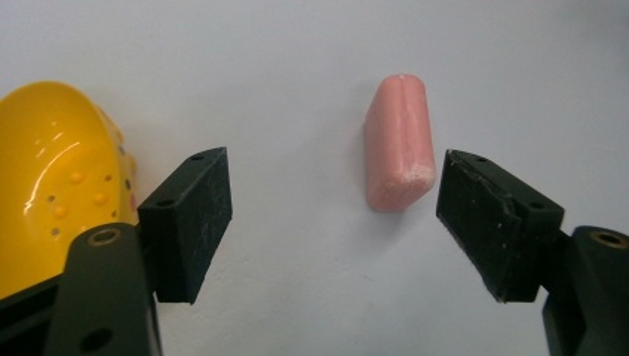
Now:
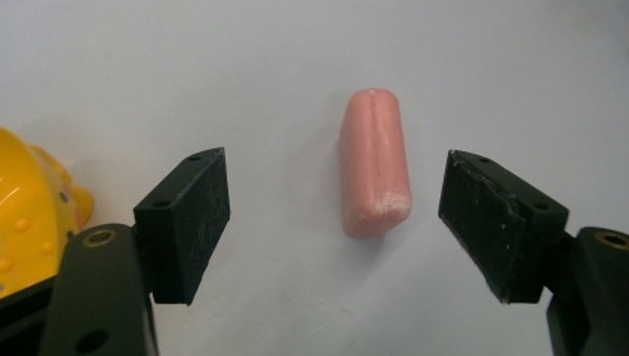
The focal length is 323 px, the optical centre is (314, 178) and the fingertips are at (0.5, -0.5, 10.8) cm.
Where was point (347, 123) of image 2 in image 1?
[377, 105]
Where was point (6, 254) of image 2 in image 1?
[62, 202]
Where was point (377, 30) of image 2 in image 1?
[401, 28]
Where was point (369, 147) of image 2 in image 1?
[399, 123]
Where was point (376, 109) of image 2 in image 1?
[405, 91]
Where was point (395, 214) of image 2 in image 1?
[421, 183]
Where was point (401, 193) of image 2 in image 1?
[426, 165]
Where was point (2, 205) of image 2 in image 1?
[59, 158]
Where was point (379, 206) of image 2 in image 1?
[407, 175]
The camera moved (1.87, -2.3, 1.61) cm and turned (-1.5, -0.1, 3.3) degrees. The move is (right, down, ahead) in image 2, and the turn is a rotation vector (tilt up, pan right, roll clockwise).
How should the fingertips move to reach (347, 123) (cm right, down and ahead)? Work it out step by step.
Match in image 1: (377, 105)
Lens distortion: small
Corrected for the turn = (377, 105) rotated by (1.5, 0.1, -3.3) degrees = (373, 92)
Disparity in y = 92 − 123 = -31 px
Pixels from centre = 92 − 178 = -86 px
Depth = (focal length × move down − pixels from centre × move ahead) / disparity = (323 × (-2.3) − (-86) × 1.61) / (-31) = (-742.9 − (-138.46)) / (-31) = -604.44 / (-31) = 19.5 cm
Right of the camera = (x − centre x) × depth / focal length = (347 − 314) × 19.5 / 323 = 2.0 cm
Down from the camera = (y − centre y) × depth / focal length = (123 − 178) × 19.5 / 323 = -3.3 cm
Offset = (right, down, depth) − fingertips = (2.0, -3.3, 19.5) − (0.5, -0.5, 10.8) = (1.5, -2.8, 8.7) cm
Would closing now pinch that exact spot? no
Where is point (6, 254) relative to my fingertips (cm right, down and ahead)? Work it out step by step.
Match in image 1: (62, 202)
Lens distortion: small
Corrected for the turn = (62, 202) rotated by (1.5, 0.1, -3.3) degrees = (65, 208)
Disparity in x = 65 − 6 = 59 px
Pixels from centre = 65 − 314 = -249 px
Depth = (focal length × move right − pixels from centre × move ahead) / disparity = (323 × 1.87 − (-249) × 1.61) / 59 = (604.01 − (-400.89)) / 59 = 1004.9 / 59 = 17.0 cm
Right of the camera ≈ -16.4 cm
Down from the camera ≈ 4.0 cm
Offset = (right, down, depth) − fingertips = (-16.4, 4.0, 17.0) − (0.5, -0.5, 10.8) = (-16.9, 4.5, 6.2) cm
Would closing now pinch that exact spot? no
